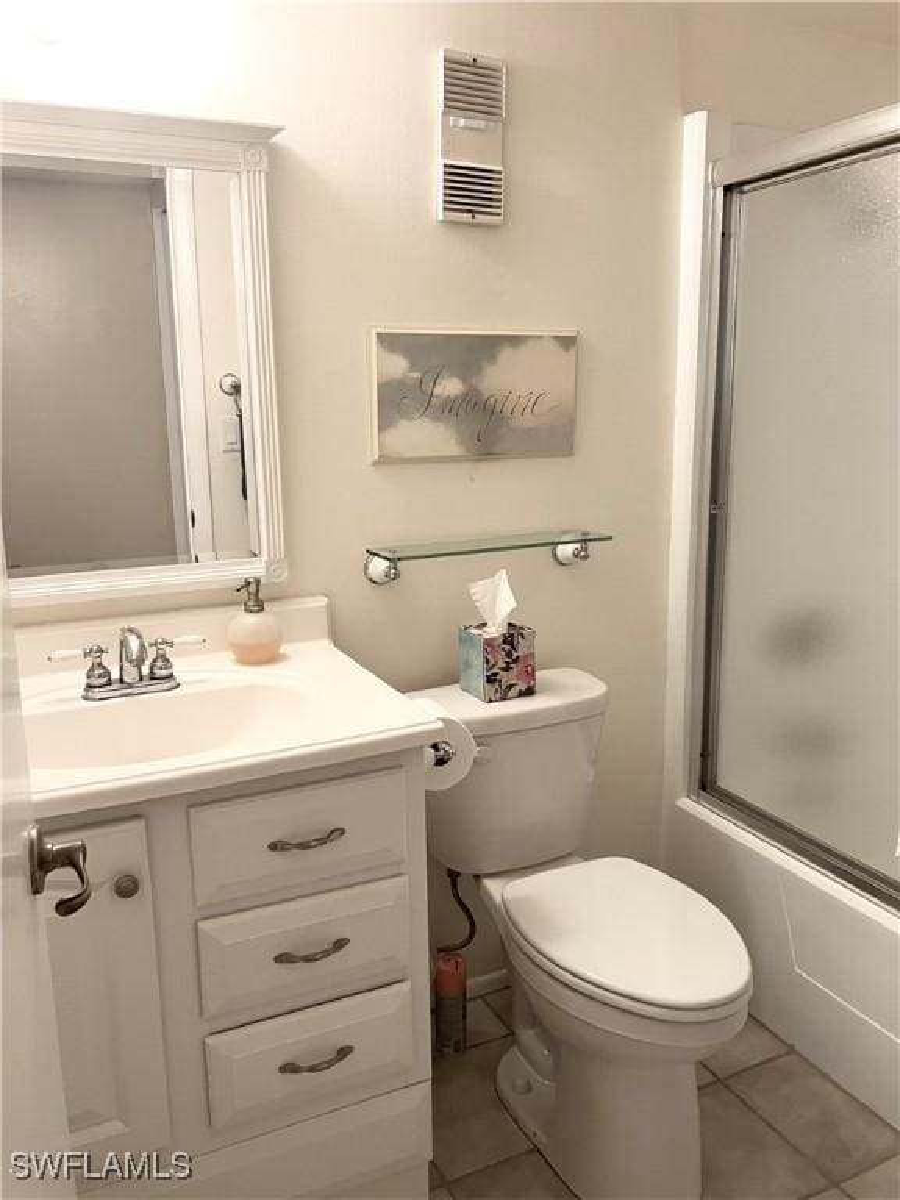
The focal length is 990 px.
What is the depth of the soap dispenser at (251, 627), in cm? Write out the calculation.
Endpoints: (244, 580), (276, 661)
Physical size ~ 15.1 cm
Size in pixels = sqrt((276 - 244)**2 + (661 - 580)**2) = 87 px
Distance = focal length * physical size / size in pixels = 990 * 15.1 / 87 = 171.8 cm
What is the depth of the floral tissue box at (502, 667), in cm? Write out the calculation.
Endpoints: (508, 623), (508, 700)
Physical size ~ 14.7 cm
Size in pixels = 700 - 623 = 77 px
Distance = focal length * physical size / size in pixels = 990 * 14.7 / 77 = 189.0 cm
